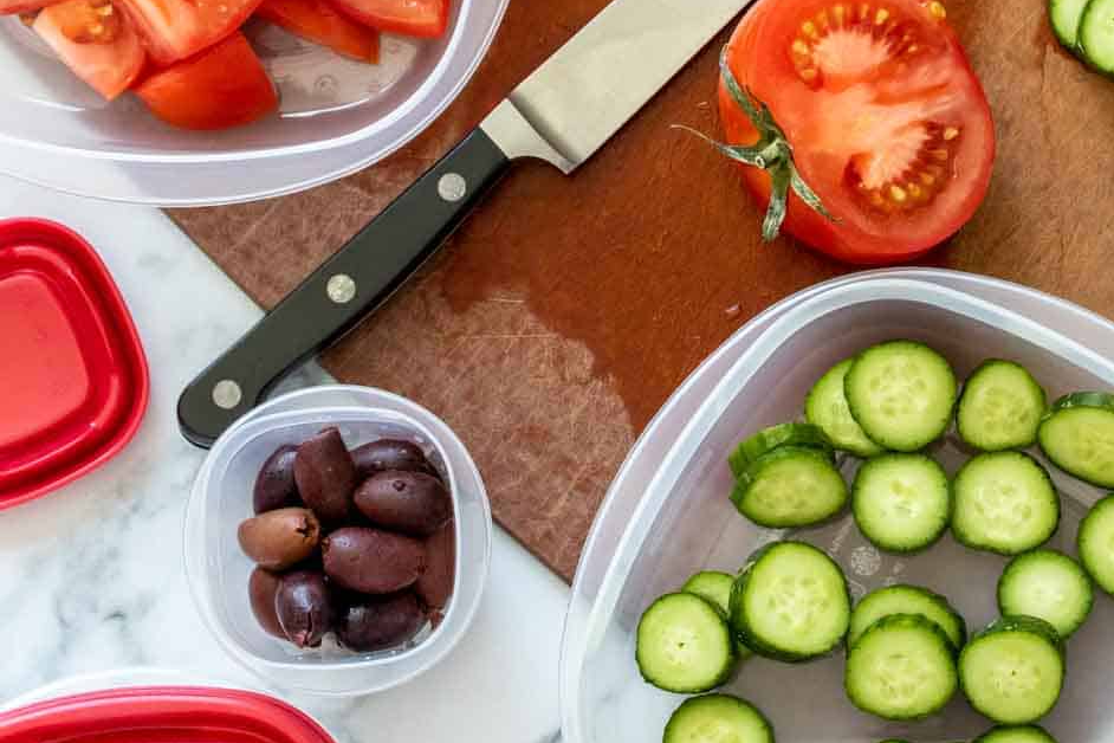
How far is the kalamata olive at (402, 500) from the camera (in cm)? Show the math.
Endpoints: (354, 504), (449, 504)
Actual span ≈ 2.3 cm
Span in the image = 449 − 354 = 95 px
Focal length ≈ 3300 px
Distance from the camera = focal length × actual span / span in the image = 3300 × 2.3 / 95 = 79.9 cm
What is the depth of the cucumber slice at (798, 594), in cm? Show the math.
Endpoints: (792, 540), (792, 663)
Actual span ≈ 2.9 cm
Span in the image = 663 − 540 = 123 px
Distance from the camera = focal length × actual span / span in the image = 3300 × 2.9 / 123 = 77.8 cm
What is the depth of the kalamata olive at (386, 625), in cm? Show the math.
Endpoints: (333, 623), (427, 623)
Actual span ≈ 2.2 cm
Span in the image = 427 − 333 = 94 px
Distance from the camera = focal length × actual span / span in the image = 3300 × 2.2 / 94 = 77.2 cm
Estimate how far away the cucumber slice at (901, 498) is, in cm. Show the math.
Endpoints: (851, 504), (950, 504)
Actual span ≈ 2.4 cm
Span in the image = 950 − 851 = 99 px
Distance from the camera = focal length × actual span / span in the image = 3300 × 2.4 / 99 = 80.0 cm
